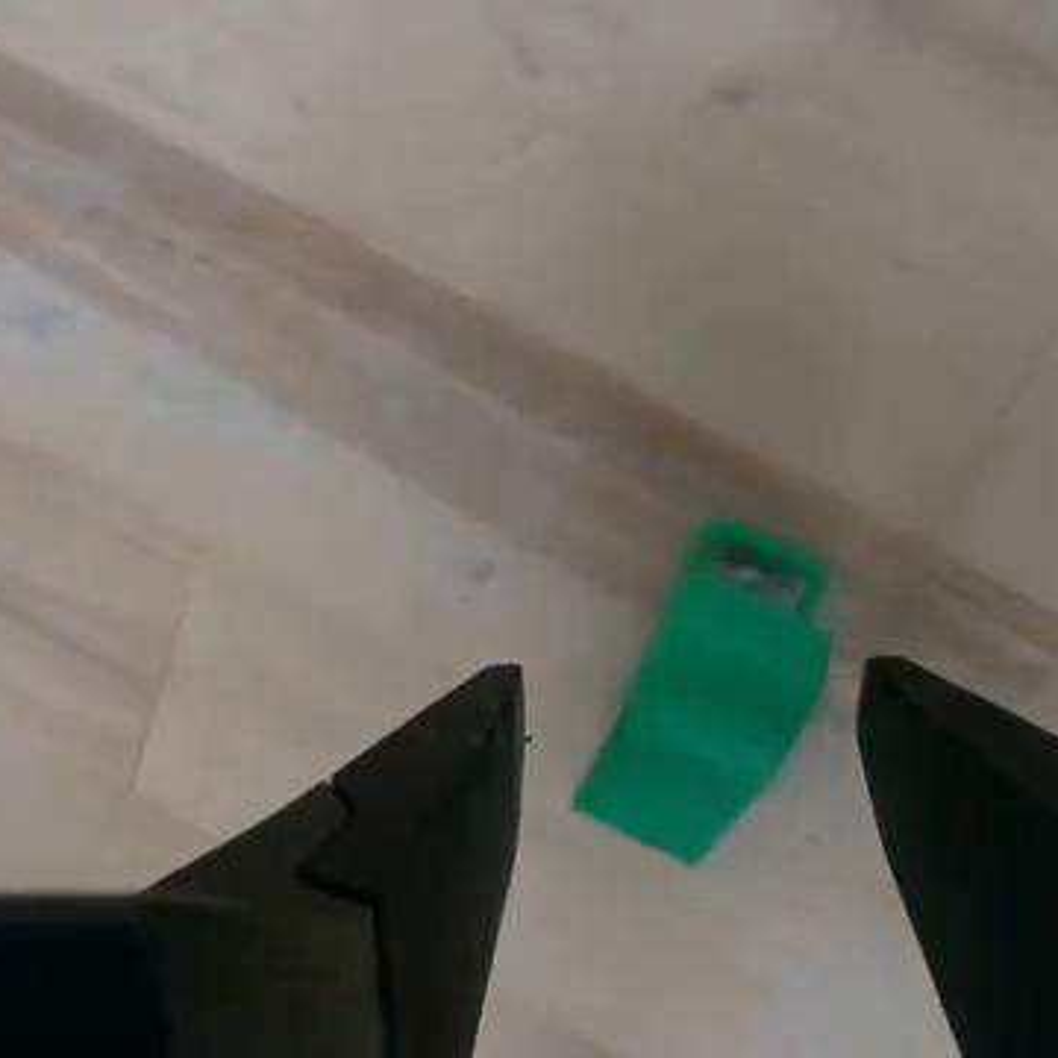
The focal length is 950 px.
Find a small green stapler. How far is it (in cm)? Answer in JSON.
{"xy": [706, 700], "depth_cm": 9.4}
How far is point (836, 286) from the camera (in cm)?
10.0
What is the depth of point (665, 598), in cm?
11.6
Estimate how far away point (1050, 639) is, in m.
0.108
